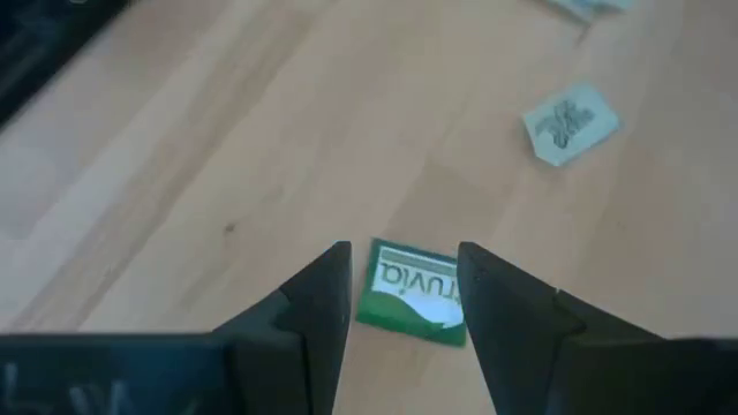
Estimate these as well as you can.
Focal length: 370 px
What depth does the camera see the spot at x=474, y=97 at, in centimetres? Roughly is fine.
21 centimetres

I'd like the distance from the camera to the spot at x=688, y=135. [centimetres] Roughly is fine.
22 centimetres

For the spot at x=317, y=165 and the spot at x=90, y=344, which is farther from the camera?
The spot at x=317, y=165

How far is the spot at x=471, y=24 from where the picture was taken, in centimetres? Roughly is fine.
23 centimetres

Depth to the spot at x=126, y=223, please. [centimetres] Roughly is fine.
18 centimetres

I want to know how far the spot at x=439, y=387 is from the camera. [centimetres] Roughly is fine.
17 centimetres

